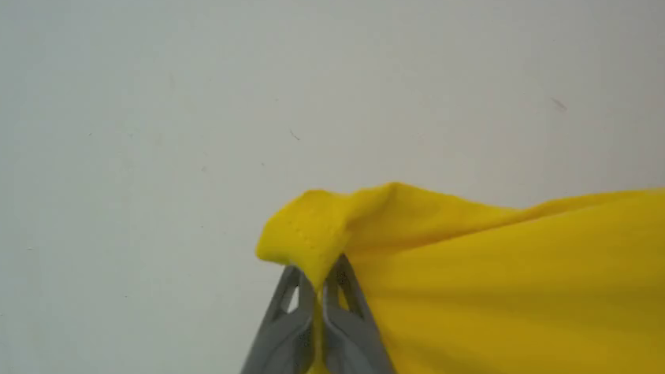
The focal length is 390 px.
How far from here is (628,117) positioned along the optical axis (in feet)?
0.964

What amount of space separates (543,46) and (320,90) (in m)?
0.176

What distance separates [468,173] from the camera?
0.303 meters

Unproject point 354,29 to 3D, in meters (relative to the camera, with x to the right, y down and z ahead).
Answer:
(0.019, -0.131, 0.329)

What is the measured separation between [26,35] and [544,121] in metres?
0.482

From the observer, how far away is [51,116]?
1.242 feet

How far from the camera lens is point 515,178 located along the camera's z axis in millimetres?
298

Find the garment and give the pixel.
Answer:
[597, 340]

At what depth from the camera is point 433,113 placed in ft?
1.029

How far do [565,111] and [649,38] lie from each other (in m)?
0.084

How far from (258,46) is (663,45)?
1.054ft

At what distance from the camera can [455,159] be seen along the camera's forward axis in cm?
30.6

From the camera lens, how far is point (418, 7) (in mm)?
321

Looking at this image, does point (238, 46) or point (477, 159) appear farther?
point (238, 46)

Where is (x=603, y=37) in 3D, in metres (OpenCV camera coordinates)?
(0.204, -0.113, 0.296)

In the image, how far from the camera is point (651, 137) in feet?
0.954

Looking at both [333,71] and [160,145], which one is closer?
[333,71]
